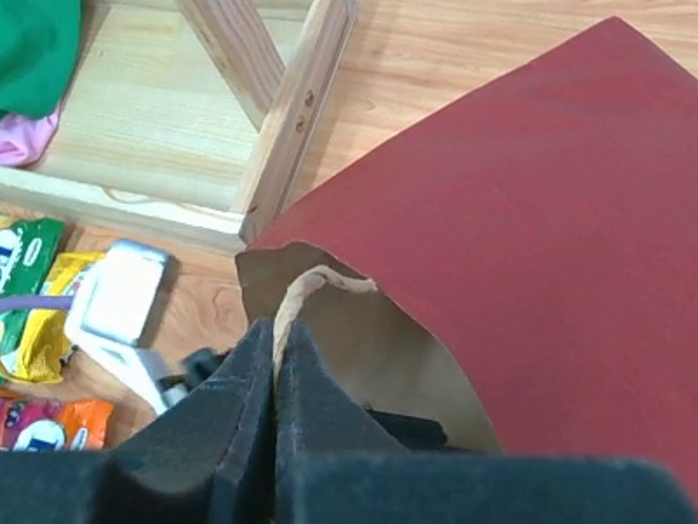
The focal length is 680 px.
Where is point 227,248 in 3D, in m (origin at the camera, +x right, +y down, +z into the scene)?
(-0.091, -0.011, 0.502)

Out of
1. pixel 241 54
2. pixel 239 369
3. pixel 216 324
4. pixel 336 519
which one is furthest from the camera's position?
pixel 216 324

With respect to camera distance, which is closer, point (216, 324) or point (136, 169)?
point (216, 324)

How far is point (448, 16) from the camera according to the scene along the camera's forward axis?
0.56 metres

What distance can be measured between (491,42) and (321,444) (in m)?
0.51

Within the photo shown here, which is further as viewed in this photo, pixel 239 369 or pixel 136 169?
pixel 136 169

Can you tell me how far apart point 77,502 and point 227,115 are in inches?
22.01

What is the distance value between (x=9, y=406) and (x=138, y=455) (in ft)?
1.55

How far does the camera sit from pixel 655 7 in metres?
0.52

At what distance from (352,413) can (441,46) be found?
0.50m

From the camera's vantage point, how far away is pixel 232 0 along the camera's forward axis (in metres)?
0.42

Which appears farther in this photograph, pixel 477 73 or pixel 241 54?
pixel 477 73

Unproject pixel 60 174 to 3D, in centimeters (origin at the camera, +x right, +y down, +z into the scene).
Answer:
(-25.8, -7.8, 58.7)

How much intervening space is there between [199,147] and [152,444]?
1.660 ft

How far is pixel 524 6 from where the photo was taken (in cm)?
54.3

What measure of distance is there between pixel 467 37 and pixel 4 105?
41.0cm

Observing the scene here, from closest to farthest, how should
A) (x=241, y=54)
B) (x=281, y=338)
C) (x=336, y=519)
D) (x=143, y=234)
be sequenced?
1. (x=336, y=519)
2. (x=281, y=338)
3. (x=241, y=54)
4. (x=143, y=234)

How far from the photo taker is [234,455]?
0.253 feet

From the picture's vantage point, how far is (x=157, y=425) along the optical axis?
0.09 metres

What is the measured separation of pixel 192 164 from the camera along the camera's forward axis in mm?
557

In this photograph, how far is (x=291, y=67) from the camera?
0.51m

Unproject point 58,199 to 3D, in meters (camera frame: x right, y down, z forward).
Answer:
(-0.233, -0.050, 0.527)

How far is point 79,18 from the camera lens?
626mm
